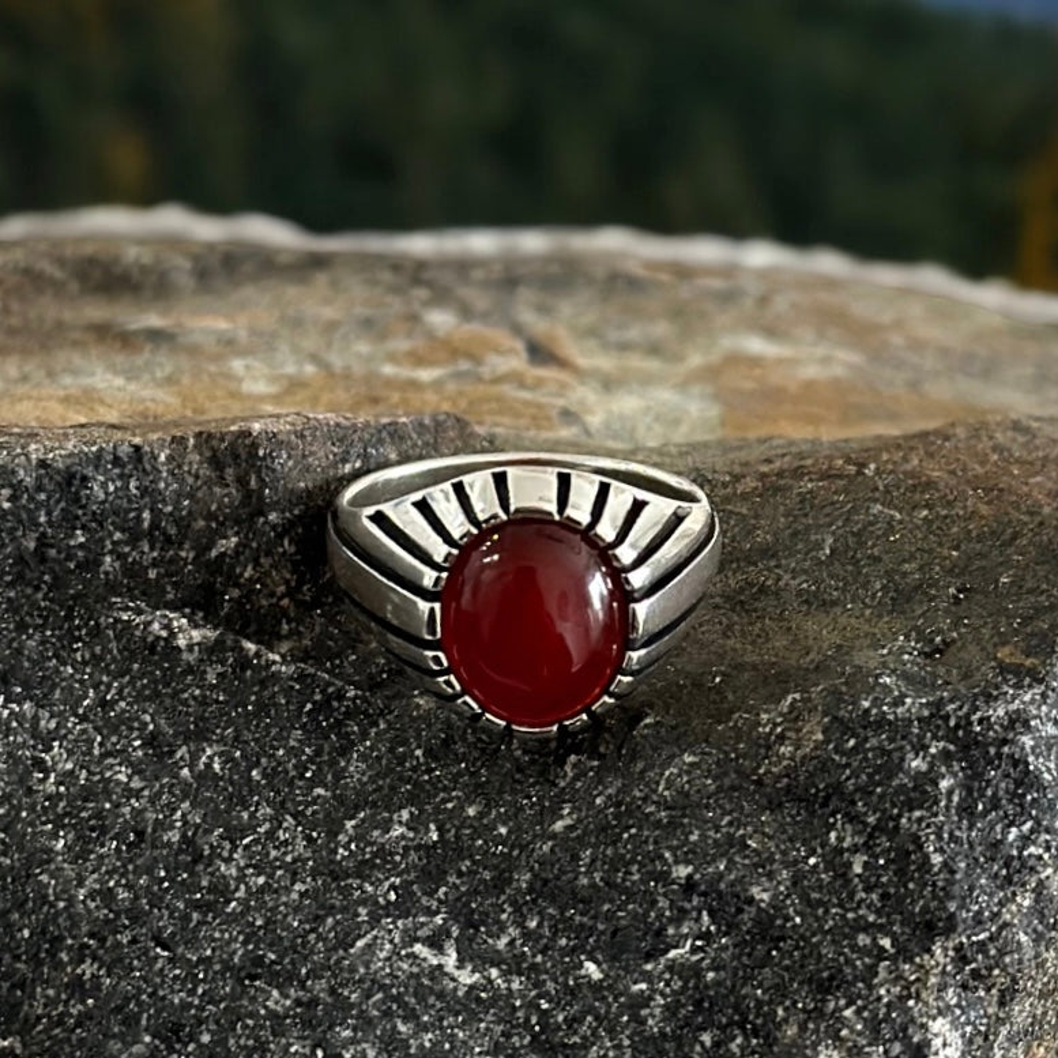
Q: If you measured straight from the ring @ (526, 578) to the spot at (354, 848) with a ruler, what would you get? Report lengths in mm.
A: 20 mm
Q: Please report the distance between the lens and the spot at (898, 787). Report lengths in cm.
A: 13.5 cm
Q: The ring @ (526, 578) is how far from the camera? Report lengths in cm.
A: 13.3 cm
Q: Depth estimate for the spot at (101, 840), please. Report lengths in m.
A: 0.136 m
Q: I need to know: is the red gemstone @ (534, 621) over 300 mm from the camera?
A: No
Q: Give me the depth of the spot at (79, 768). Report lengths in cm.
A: 13.7 cm
